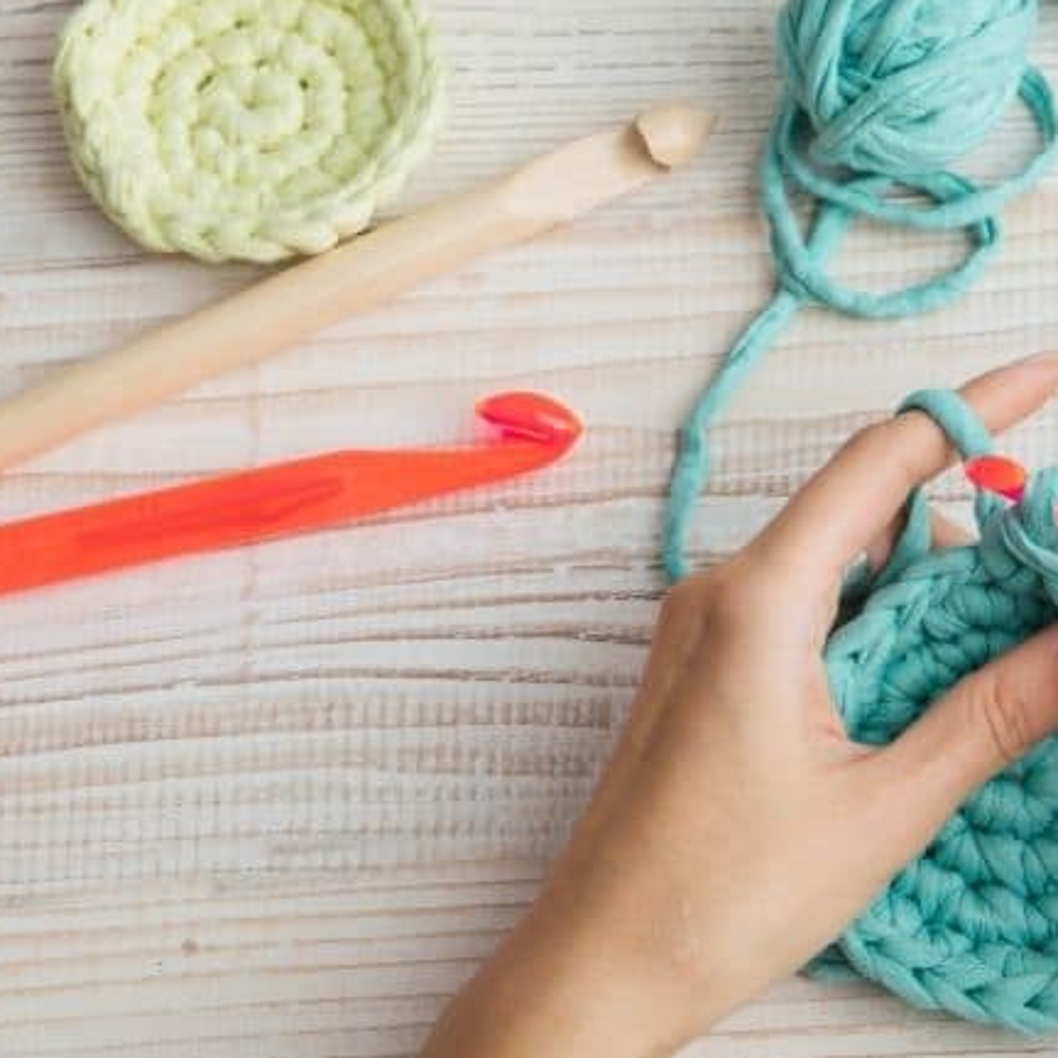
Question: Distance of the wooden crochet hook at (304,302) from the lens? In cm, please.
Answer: Approximately 61.9cm.

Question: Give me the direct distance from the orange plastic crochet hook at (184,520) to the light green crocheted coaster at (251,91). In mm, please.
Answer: Approximately 93mm.

